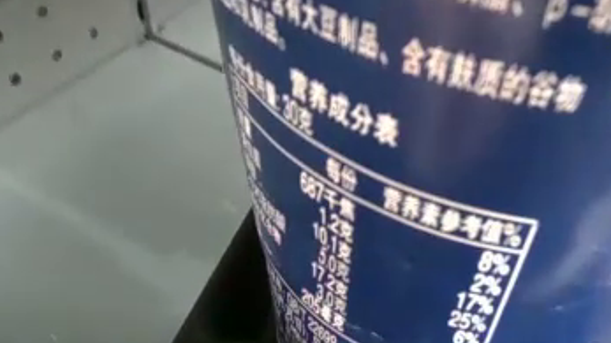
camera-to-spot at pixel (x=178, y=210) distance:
23cm
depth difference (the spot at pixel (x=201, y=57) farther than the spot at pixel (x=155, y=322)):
10cm
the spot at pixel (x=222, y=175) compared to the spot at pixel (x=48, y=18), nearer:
the spot at pixel (x=222, y=175)
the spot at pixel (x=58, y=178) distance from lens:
24cm
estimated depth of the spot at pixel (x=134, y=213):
23cm
